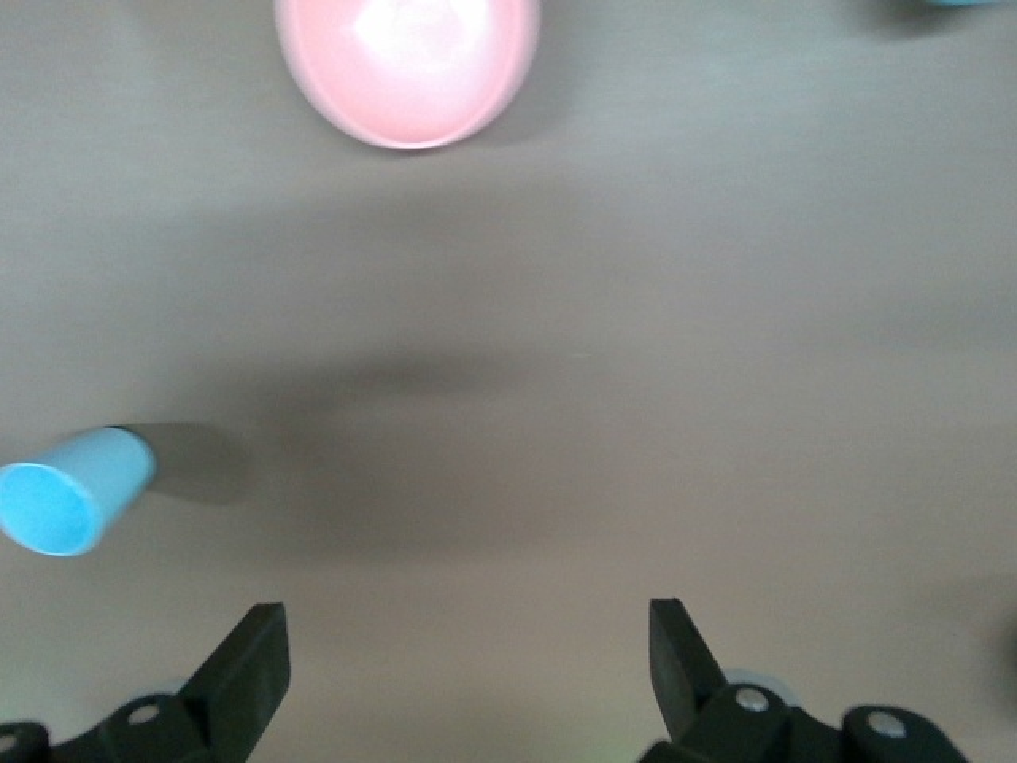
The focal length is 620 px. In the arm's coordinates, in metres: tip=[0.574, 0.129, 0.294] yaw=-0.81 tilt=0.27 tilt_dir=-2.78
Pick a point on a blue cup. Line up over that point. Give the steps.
Blue cup: at (61, 496)
Spot straight below the gripper: (536, 318)
Gap right in the image ≈ -0.357 m
Gap up in the image ≈ -0.125 m
Image right, in the arm's axes = (cos(yaw), sin(yaw)) = (cos(-0.81), sin(-0.81)) = (0.689, -0.724)
Image up, in the arm's axes = (-sin(yaw), cos(yaw)) = (0.724, 0.689)
Move = gap right × image right + gap up × image up = -0.357 × (0.689, -0.724) + (-0.125) × (0.724, 0.689) = (-0.336, 0.172) m
Goal = tip + move = (0.574, 0.129) + (-0.336, 0.172) = (0.238, 0.301) m
Length of the move = √((-0.336)² + 0.172²) = 0.377 m
Lined up before moving (within 0.02 m)? 0.377 ≥ 0.02, so no
